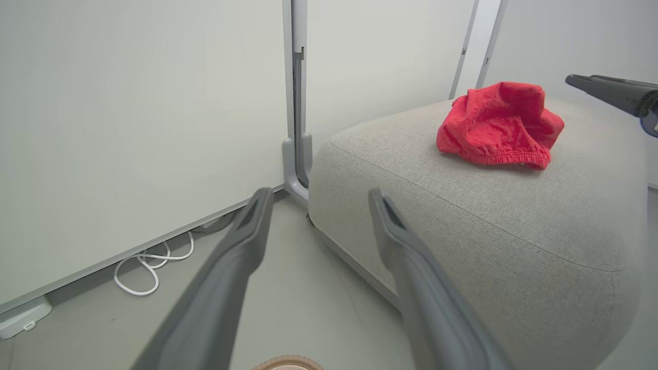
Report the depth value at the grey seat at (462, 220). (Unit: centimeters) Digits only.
34.6
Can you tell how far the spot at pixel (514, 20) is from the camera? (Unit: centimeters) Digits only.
113.0
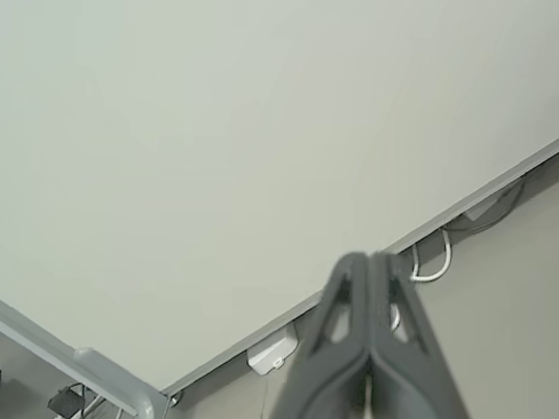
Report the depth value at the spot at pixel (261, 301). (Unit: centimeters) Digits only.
93.6
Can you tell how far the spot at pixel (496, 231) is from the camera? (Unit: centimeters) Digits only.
82.1
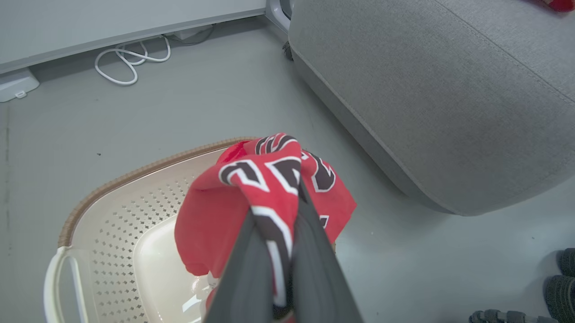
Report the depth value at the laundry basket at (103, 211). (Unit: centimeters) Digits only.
27.3
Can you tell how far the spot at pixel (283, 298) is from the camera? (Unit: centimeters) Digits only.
6.1
